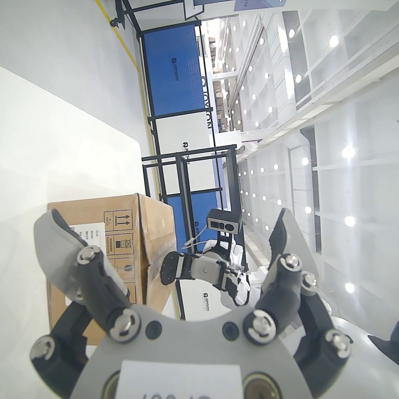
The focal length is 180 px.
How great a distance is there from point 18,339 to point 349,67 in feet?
17.812

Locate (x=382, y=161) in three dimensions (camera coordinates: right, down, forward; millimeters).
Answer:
(3689, -762, 3535)

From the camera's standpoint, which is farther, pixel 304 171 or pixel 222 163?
pixel 304 171

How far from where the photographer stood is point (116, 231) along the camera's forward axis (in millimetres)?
258

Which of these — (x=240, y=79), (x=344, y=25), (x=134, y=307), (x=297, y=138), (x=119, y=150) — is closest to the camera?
(x=134, y=307)

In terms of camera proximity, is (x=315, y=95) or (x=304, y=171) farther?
(x=304, y=171)

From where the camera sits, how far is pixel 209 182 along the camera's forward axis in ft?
10.644

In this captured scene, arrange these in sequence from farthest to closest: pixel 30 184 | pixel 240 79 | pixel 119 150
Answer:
1. pixel 240 79
2. pixel 119 150
3. pixel 30 184

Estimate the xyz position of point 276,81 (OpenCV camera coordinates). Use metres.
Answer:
(2.159, -3.285, 5.026)

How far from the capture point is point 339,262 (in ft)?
14.622

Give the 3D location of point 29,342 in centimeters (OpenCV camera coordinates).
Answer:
(-23.5, 19.8, 21.5)

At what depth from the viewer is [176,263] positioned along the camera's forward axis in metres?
0.326

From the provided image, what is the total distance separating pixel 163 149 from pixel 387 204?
4.595 metres

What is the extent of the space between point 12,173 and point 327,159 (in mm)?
5631

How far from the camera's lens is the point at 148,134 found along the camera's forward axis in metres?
3.070

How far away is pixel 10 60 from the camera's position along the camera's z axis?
0.801 meters

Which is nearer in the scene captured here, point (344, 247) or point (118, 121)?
point (118, 121)

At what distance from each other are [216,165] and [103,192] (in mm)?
2851

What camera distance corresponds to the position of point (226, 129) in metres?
6.431

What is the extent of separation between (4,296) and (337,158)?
18.296ft

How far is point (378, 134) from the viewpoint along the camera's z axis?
3543 millimetres

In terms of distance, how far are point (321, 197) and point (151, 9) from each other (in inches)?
209.31

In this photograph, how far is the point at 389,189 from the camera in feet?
11.477
